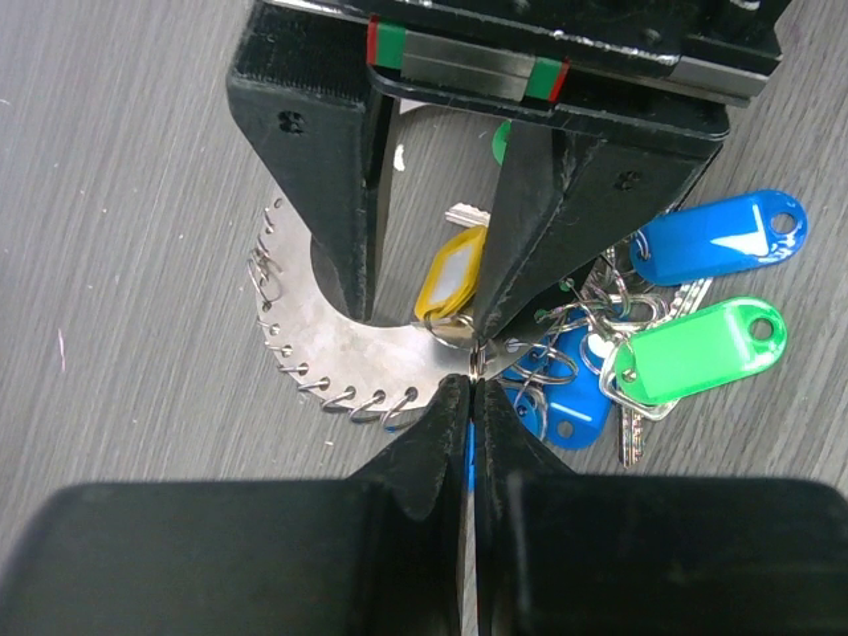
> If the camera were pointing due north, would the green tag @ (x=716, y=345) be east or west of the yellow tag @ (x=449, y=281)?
east
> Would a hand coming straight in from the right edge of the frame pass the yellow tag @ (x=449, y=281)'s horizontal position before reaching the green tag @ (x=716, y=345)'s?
no
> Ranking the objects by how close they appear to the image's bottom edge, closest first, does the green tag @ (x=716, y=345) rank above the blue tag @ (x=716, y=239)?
yes
